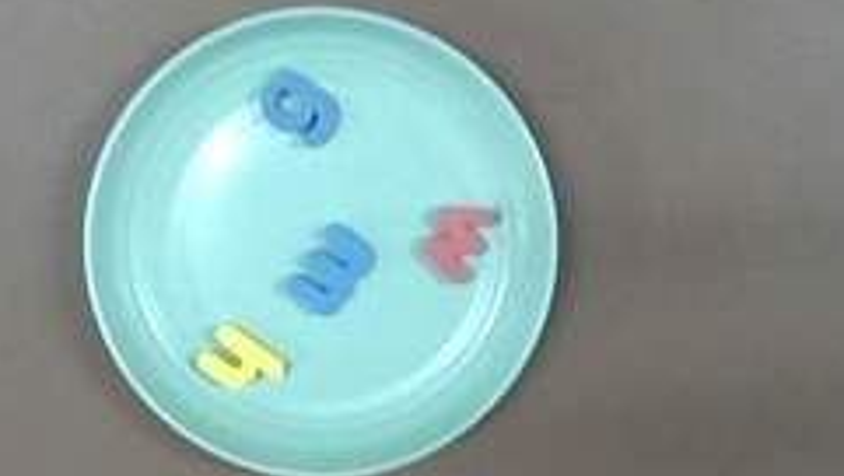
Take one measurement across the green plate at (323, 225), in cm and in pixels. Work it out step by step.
Physical size ≈ 20.0 cm
Opposite edges: (85, 243), (558, 243)
Apparent size = 558 − 85 = 473 px
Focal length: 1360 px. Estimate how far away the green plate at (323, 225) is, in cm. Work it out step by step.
Distance = focal length × physical size / apparent size = 1360 × 20.0 / 473 = 57.5 cm
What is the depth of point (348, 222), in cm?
59.4
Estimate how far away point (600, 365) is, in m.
0.617
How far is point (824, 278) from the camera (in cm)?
61.8
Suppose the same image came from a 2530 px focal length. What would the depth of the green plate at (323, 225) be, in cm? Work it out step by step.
Distance = focal length × physical size / apparent size = 2530 × 20.0 / 473 = 107.0 cm
